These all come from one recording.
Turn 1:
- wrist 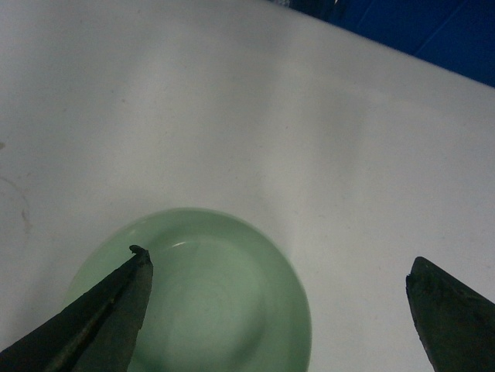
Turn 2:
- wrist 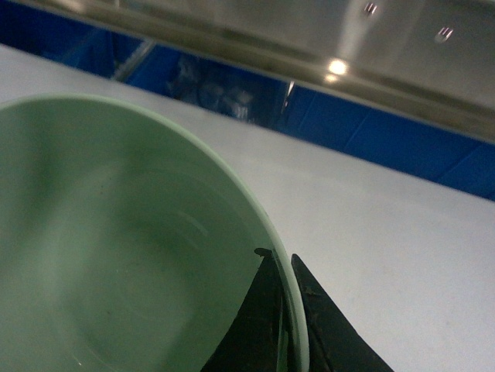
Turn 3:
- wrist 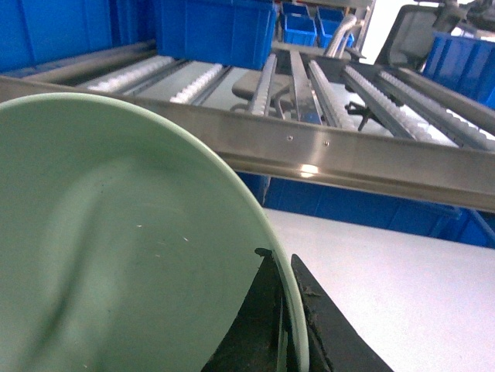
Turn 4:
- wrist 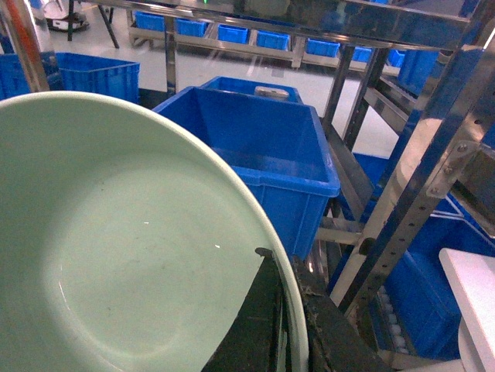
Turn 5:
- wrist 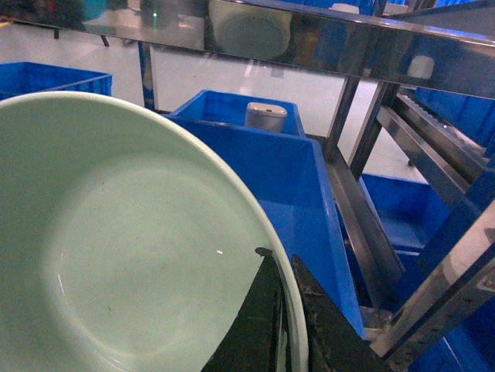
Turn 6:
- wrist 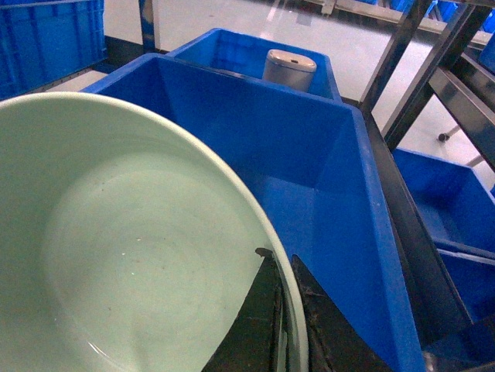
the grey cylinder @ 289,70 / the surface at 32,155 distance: 77cm
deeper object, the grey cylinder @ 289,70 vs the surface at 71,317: the grey cylinder @ 289,70
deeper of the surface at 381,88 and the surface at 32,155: the surface at 381,88
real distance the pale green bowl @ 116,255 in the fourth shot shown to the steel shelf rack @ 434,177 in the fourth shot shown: 63cm
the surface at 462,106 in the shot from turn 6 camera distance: 64cm
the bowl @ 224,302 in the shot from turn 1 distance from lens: 19cm
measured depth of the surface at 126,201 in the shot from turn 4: 11cm
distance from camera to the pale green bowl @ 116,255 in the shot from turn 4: 12cm
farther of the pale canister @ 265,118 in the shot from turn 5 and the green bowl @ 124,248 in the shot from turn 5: the pale canister
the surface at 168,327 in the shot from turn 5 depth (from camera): 12cm
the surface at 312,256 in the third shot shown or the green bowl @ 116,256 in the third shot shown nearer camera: the green bowl @ 116,256 in the third shot shown
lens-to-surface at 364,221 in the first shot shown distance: 21cm
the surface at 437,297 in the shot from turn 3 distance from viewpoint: 49cm
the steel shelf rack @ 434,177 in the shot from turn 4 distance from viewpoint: 60cm
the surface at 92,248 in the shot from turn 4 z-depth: 12cm
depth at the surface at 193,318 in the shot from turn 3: 11cm
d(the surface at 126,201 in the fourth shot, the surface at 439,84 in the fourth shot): 52cm
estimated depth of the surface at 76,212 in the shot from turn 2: 12cm
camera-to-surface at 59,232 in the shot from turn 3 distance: 11cm
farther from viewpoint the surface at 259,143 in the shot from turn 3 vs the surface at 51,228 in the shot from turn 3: the surface at 259,143 in the shot from turn 3
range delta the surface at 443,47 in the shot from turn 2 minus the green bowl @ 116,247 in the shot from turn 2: 12cm
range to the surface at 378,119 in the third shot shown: 84cm
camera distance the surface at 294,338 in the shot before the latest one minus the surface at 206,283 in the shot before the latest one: -3cm
